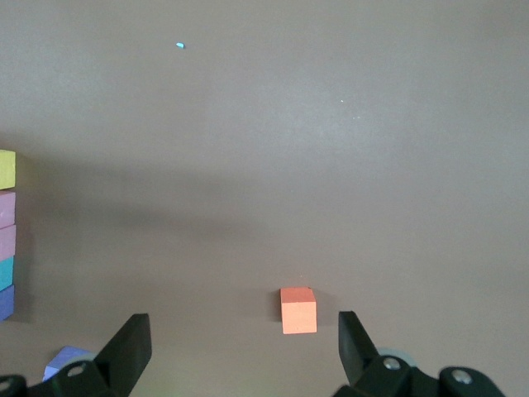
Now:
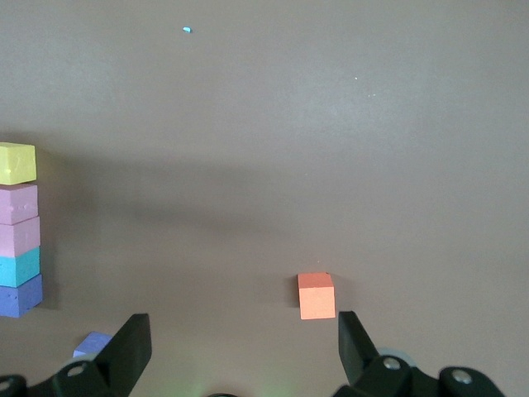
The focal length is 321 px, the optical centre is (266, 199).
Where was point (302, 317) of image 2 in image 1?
[284, 331]
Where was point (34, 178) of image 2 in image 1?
[12, 185]
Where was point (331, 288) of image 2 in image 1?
[313, 303]
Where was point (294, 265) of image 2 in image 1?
[277, 279]
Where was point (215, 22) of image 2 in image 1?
[208, 40]
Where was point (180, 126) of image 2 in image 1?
[169, 139]
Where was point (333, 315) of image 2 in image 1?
[315, 329]
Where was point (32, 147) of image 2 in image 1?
[13, 153]
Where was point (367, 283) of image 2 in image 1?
[347, 298]
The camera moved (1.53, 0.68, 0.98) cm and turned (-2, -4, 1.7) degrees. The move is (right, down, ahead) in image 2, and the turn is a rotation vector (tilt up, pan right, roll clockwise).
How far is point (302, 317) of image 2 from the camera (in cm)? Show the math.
Match in image 1: (284, 331)
Lens distortion: small
Corrected for the turn = (284, 331) rotated by (2, 4, -1.7) degrees = (310, 318)
Parallax in x = 310 - 302 = 8 px, too small to triangulate
Depth: about 56.2 cm
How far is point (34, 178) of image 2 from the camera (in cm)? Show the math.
Match in image 1: (12, 185)
Lens distortion: small
Corrected for the turn = (12, 185) rotated by (2, 4, -1.7) degrees = (46, 182)
Parallax in x = 46 - 34 = 12 px
Pixels from centre = 46 - 266 = -220 px
Depth = (focal length * move right - pixels from centre * move ahead) / parallax = (321 * 1.53 - (-220) * 0.98) / 12 = (491.13 - (-215.6)) / 12 = 706.73 / 12 = 58.9 cm
